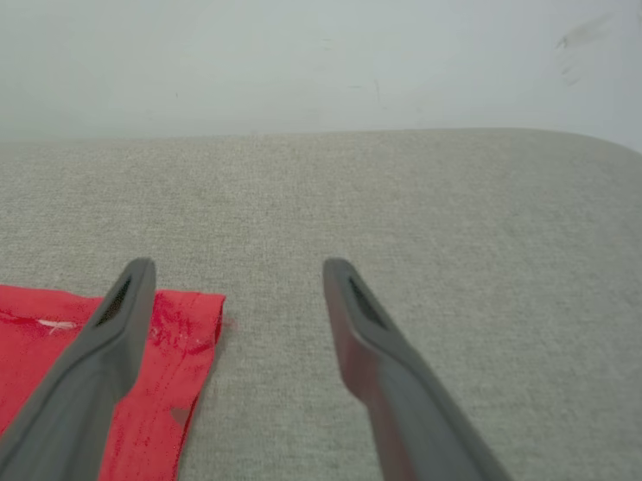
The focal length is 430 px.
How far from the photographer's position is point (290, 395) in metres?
0.17

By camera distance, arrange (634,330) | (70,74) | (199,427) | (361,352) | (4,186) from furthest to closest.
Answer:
(70,74) > (4,186) > (634,330) > (199,427) > (361,352)

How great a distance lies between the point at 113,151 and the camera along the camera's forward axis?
0.33 metres

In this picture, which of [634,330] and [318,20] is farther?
[318,20]

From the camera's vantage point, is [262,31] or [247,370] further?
[262,31]

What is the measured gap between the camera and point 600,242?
10.49 inches

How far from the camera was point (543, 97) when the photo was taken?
21.08 inches

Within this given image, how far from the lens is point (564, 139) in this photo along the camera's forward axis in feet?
1.24

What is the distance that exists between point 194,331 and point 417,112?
0.43 m

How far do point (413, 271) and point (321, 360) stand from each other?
75 millimetres

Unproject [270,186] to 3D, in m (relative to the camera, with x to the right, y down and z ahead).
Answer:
(-0.034, -0.037, 0.284)

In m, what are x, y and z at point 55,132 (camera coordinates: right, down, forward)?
(-0.338, -0.141, 0.486)

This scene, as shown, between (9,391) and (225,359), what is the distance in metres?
0.09

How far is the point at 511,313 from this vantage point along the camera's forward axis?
218 millimetres

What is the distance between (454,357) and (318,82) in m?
0.38

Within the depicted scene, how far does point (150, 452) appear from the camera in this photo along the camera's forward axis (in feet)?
0.47

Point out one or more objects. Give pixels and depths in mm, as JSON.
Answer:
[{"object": "pale wall", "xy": [201, 28], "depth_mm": 438}]

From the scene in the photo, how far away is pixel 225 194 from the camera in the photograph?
274mm
